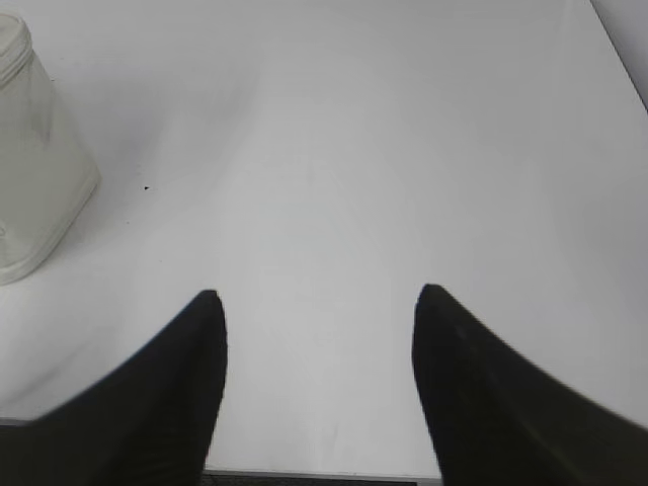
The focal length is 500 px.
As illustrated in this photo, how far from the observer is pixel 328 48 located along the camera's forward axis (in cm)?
53.1

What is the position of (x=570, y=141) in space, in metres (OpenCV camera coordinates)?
(0.216, -0.074, 0.442)

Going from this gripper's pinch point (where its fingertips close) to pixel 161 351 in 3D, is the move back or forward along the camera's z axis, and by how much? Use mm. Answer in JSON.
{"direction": "back", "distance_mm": 32}

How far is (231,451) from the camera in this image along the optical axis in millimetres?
299

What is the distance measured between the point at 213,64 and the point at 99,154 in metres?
0.153

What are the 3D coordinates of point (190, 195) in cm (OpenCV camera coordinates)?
(-11.3, -2.4, 41.6)

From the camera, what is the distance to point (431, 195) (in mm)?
410

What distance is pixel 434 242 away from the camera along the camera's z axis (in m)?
0.383

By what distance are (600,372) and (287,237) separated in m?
0.233

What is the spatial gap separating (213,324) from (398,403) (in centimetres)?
23.5

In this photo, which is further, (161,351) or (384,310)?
(384,310)

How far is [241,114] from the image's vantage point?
1.554ft

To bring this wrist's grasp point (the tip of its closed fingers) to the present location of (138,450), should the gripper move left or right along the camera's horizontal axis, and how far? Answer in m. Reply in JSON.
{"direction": "left", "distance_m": 0.024}

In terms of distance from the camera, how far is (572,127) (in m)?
0.453

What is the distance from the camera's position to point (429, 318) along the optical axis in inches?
4.12

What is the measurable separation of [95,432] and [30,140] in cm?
31.0

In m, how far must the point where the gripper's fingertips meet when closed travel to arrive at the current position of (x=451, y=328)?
0.036

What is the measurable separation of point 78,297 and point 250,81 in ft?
0.861

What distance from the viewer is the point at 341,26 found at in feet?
1.816

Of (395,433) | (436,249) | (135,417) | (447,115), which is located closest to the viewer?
(135,417)

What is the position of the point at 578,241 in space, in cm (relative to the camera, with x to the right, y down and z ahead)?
(19.2, 1.3, 38.0)

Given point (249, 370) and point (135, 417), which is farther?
point (249, 370)

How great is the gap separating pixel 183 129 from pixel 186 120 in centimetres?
1.1

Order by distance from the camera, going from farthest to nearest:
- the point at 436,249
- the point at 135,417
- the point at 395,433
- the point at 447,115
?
1. the point at 447,115
2. the point at 436,249
3. the point at 395,433
4. the point at 135,417

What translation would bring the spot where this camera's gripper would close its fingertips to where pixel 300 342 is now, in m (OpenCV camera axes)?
(-0.016, 0.055, 0.216)

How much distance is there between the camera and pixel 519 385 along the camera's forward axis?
77mm

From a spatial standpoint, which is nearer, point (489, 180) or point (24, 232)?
point (24, 232)
